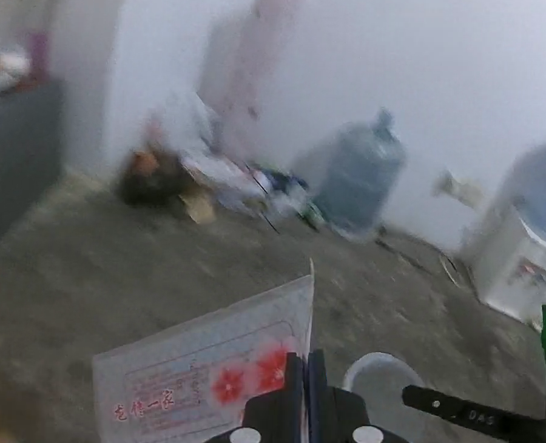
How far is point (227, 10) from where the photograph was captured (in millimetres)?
1268

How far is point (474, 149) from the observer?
4.140ft

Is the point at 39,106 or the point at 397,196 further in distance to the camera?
the point at 397,196

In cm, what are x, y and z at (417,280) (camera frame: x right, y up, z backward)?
(51.0, -20.0, -124.0)

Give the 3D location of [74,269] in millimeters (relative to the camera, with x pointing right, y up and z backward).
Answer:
(-508, -106, -852)

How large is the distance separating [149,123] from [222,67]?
374 mm

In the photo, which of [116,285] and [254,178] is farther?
[254,178]

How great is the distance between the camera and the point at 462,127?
1241 millimetres

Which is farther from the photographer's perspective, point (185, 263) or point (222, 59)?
point (222, 59)

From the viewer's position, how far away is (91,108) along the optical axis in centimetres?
105.9

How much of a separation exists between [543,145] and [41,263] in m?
1.74

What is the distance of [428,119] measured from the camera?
126.1 centimetres

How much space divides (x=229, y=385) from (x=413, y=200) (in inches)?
55.37

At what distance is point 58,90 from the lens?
938 millimetres

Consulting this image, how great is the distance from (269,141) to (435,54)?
2.362 ft

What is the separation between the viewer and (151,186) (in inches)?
43.65

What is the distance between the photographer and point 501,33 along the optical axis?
105.1 cm
